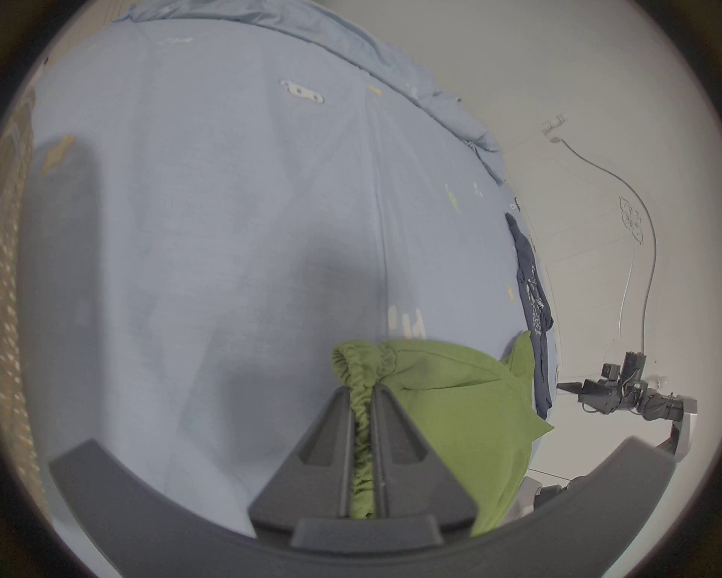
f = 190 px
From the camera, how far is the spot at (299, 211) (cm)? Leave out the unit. 11.2
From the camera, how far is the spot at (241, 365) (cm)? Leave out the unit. 7.6
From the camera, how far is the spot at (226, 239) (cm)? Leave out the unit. 8.4
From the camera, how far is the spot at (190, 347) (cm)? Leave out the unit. 6.5
